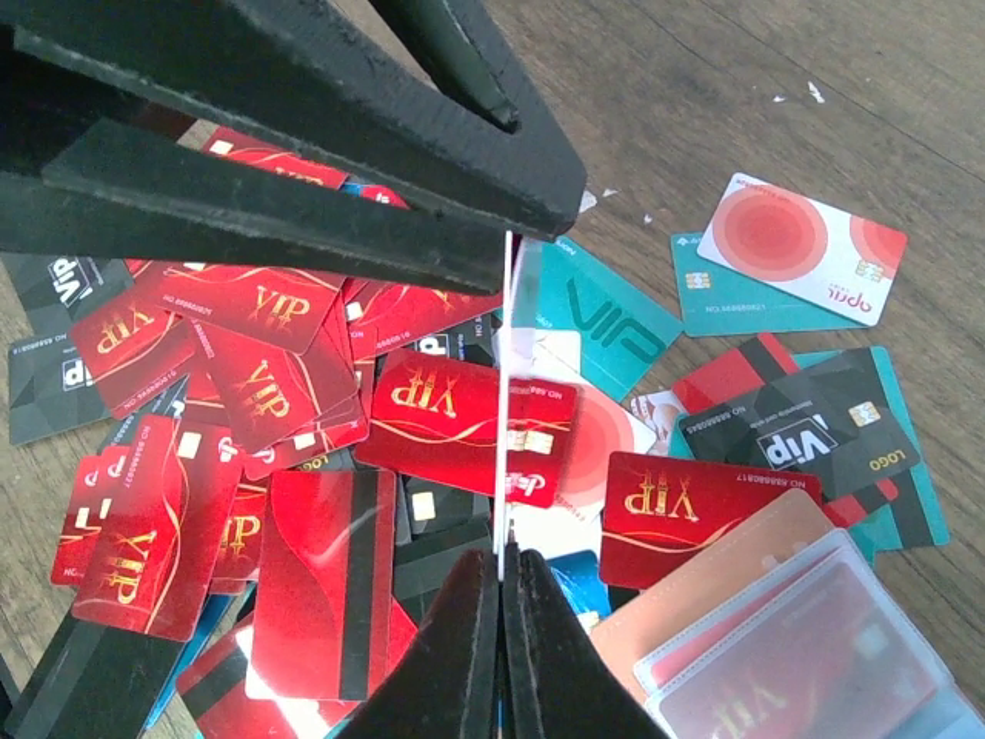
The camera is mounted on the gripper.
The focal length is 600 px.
Measured end to end, the red VIP card located at (327, 561) is approximately 84 millimeters.
To fit around the red VIP card located at (327, 561), the fingers should spread 53 millimeters.
The distance between the lens and the salmon card holder located at (791, 522) is 235 millimeters.
